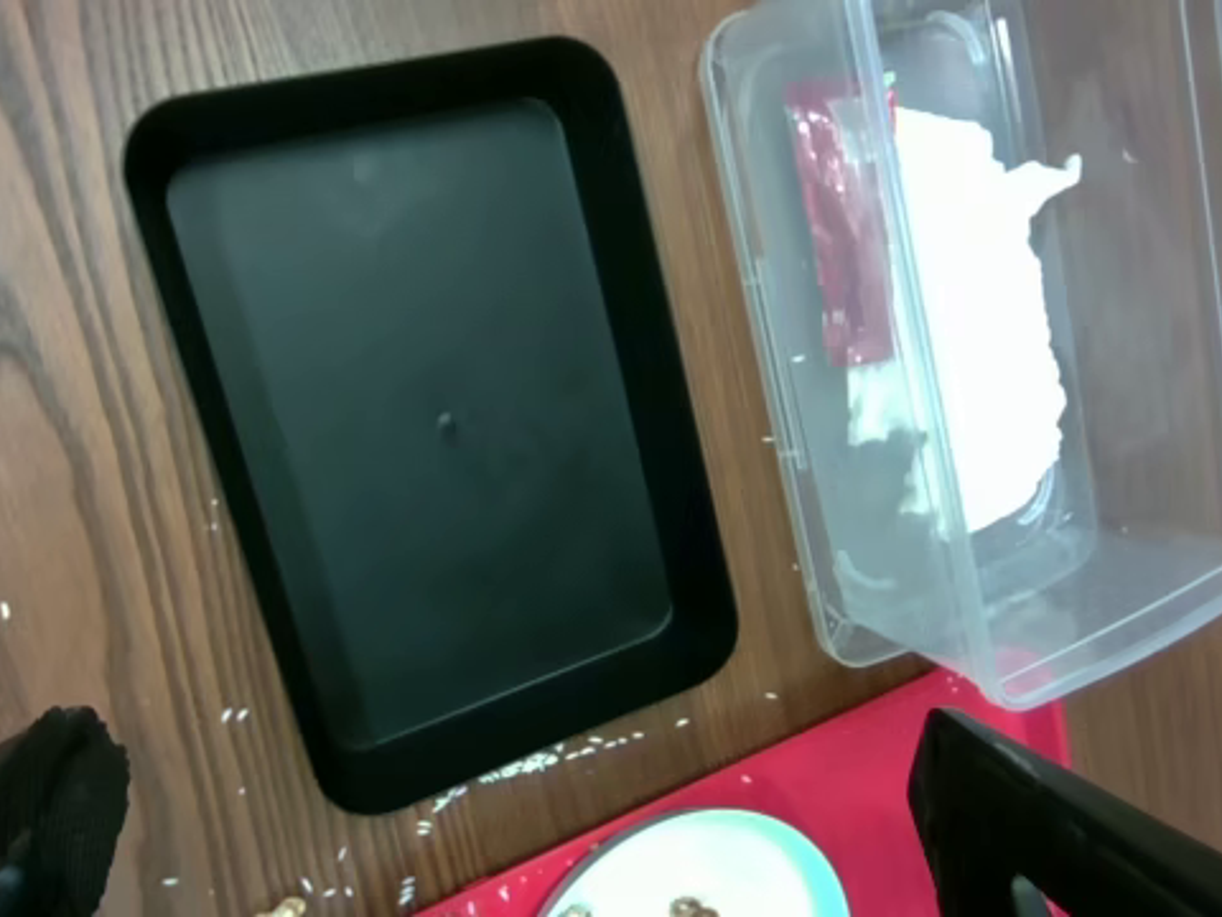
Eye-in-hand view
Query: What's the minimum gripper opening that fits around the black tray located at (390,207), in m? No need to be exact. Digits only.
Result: 0.20
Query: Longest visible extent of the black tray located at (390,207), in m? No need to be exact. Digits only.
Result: 0.29
